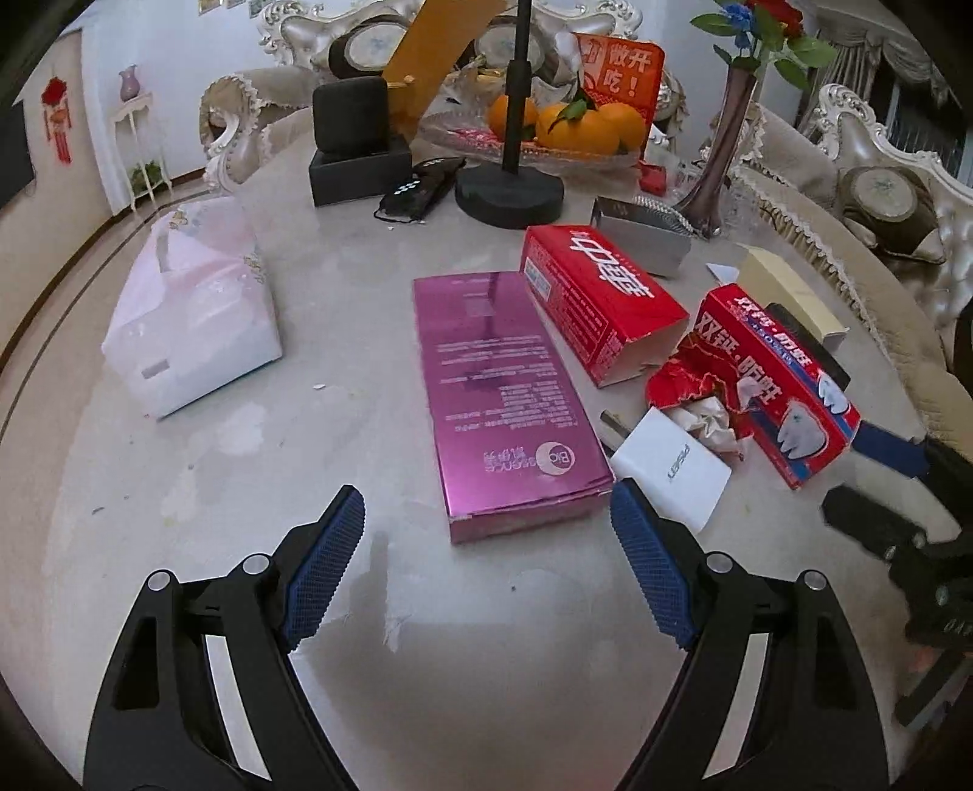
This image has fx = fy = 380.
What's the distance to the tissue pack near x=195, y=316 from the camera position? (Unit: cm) Roughly 13.2 cm.
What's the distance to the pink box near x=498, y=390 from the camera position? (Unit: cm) Roughly 13.7 cm.
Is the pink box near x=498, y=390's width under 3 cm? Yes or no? no
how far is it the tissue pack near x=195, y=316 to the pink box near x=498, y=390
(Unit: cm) Straight line: 14.4 cm.
